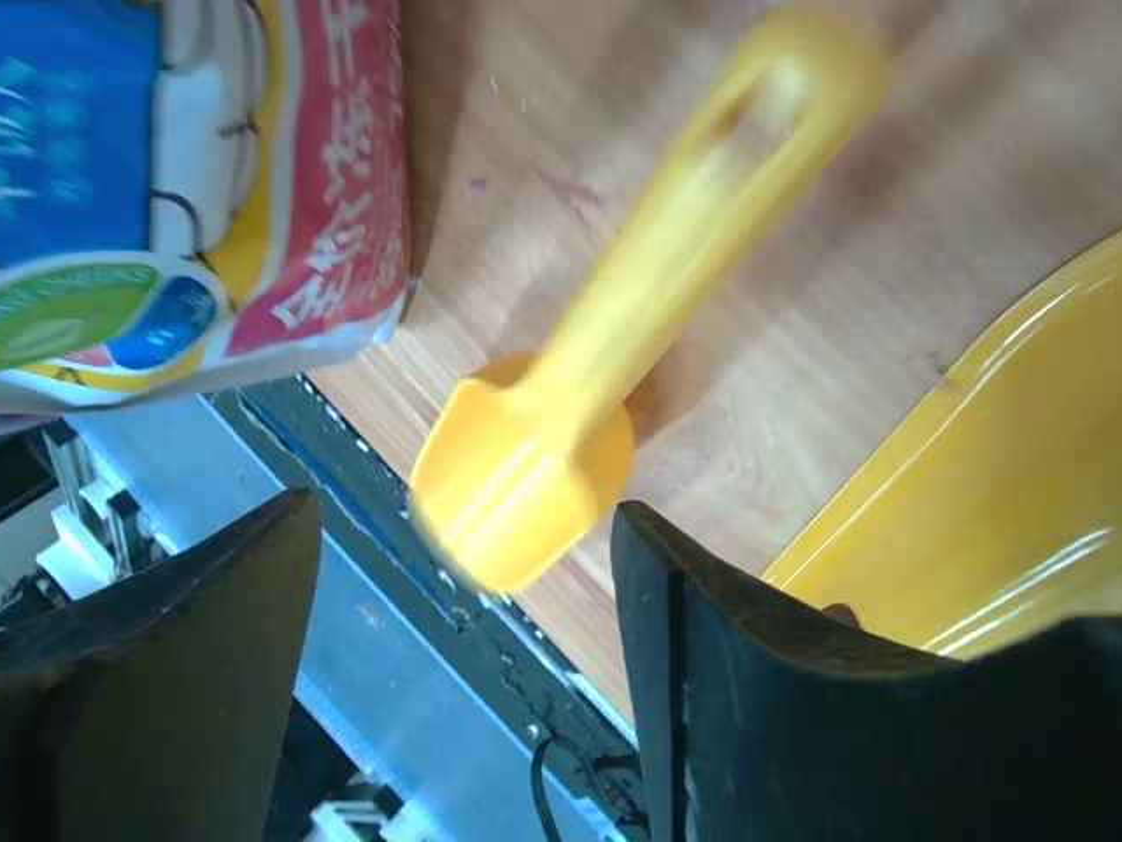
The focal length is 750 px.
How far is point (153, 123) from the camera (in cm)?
14.2
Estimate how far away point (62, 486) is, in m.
0.94
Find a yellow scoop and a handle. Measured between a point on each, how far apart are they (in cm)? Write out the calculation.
Yellow scoop: at (528, 451), depth ≈ 19.5 cm
Handle: at (807, 69), depth ≈ 12.5 cm
Gap across the image ≈ 8.0 cm
Depth gap = 19.5 − 12.5 = 7.0 cm
Total distance = √(gap across the image² + depth gap²) = √(8.0² + 7.0²) = 10.6 cm
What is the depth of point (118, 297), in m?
0.16
